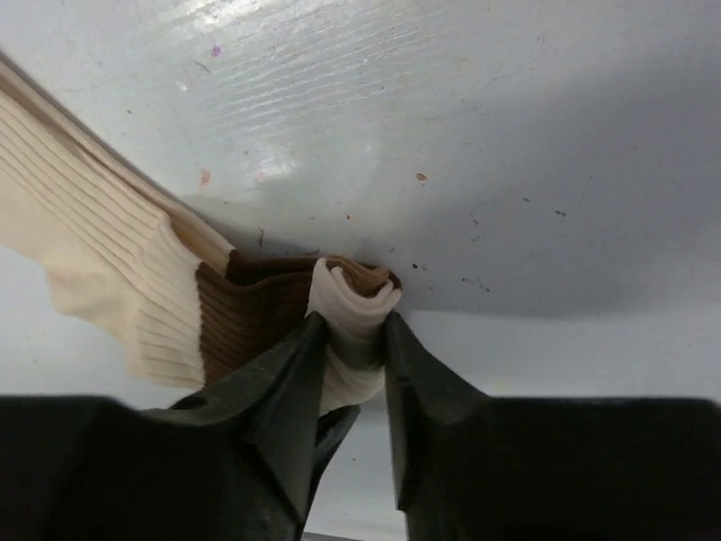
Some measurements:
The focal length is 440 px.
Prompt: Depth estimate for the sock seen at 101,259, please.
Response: 0.175 meters.

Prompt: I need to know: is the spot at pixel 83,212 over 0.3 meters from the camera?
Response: No

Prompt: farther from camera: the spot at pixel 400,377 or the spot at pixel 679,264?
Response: It's the spot at pixel 679,264.

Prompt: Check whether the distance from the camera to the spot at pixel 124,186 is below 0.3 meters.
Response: Yes

